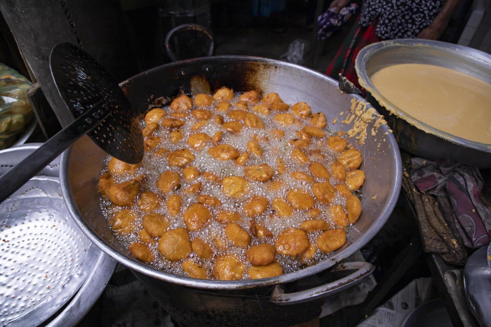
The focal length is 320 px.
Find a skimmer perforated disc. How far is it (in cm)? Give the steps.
Position in the image: (90, 92)
Opposite edges: (56, 45), (141, 160)
Span in the image = √((141 - 56)² + (160 - 45)²) = 143 px
Actual span ≈ 20.0 cm
Distance = focal length × actual span / span in the image = 320 × 20.0 / 143 = 44.8 cm
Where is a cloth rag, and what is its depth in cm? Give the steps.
Position in the image: (334, 20)
Opposite edges: (317, 33), (356, 4)
Span in the image = √((356 - 317)² + (33 - 4)²) = 49 px
Actual span ≈ 15.9 cm
Distance = focal length × actual span / span in the image = 320 × 15.9 / 49 = 103.8 cm
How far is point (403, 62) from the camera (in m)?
0.713
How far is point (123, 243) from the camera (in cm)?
46.0
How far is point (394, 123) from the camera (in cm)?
50.8
